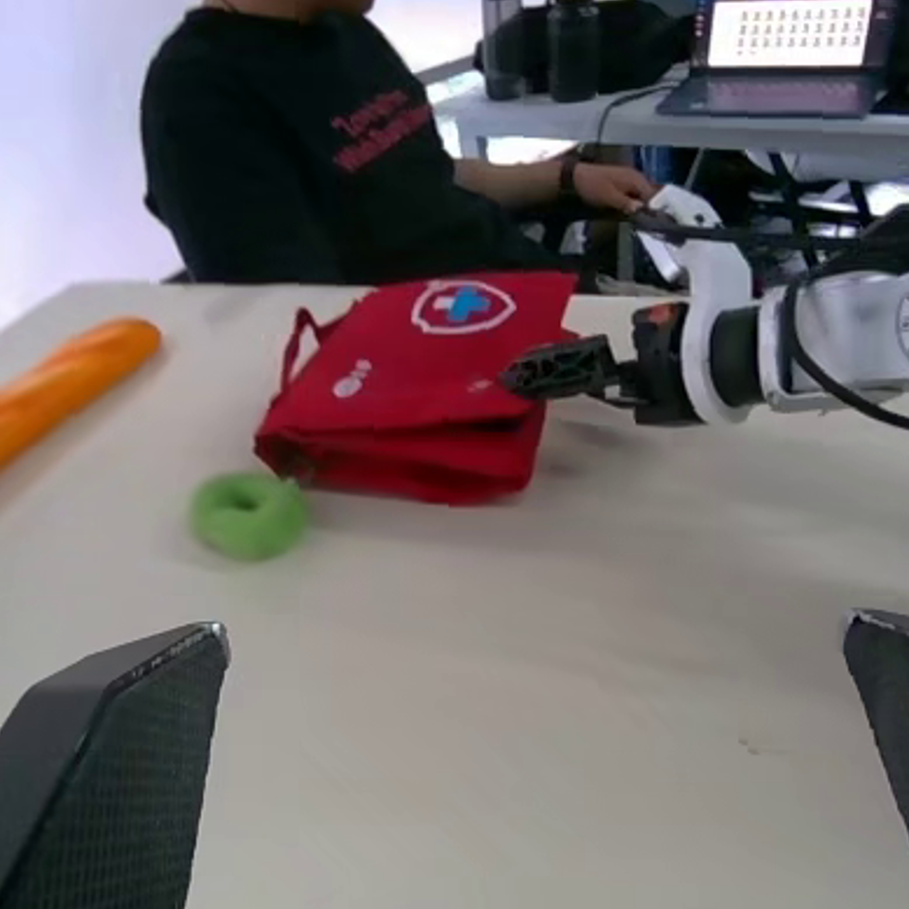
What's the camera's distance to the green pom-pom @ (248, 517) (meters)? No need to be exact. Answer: 0.48 meters from the camera.
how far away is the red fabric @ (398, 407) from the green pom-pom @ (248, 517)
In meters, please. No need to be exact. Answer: The distance is about 0.10 meters.
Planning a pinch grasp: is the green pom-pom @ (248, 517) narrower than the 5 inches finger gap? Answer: Yes.
